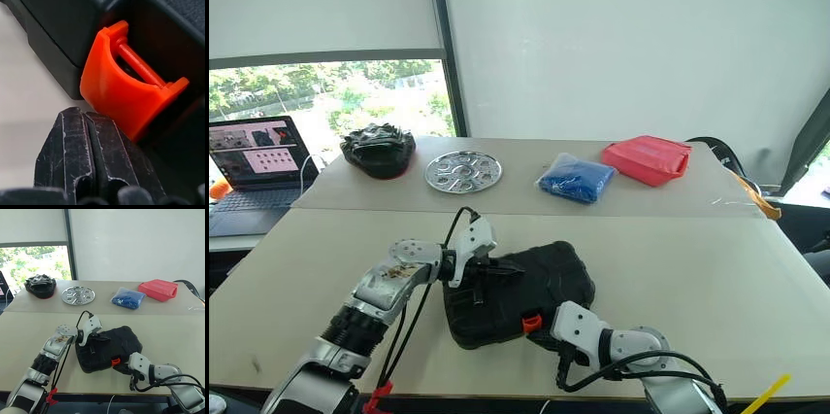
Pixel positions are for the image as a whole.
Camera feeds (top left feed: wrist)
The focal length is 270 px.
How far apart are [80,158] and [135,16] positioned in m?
0.048

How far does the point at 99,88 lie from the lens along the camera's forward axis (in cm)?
8.6

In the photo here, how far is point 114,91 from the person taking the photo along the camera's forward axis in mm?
82

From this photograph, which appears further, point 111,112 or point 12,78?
point 12,78

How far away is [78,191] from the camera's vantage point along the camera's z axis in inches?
2.37

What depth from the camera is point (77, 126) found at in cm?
7.7

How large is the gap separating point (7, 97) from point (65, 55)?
36 mm

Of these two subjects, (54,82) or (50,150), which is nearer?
(50,150)

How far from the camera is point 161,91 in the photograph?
80 mm

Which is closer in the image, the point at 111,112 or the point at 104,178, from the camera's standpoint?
the point at 104,178

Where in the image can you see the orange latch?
(128, 94)

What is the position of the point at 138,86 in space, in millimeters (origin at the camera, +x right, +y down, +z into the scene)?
(10, -5, 78)

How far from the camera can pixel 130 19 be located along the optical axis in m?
0.088

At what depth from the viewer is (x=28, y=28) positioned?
12.0 centimetres

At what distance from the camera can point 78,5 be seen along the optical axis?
0.279 ft

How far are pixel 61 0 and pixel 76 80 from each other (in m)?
0.031

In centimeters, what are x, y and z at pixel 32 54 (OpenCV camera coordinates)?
(-3.6, -2.5, 13.7)
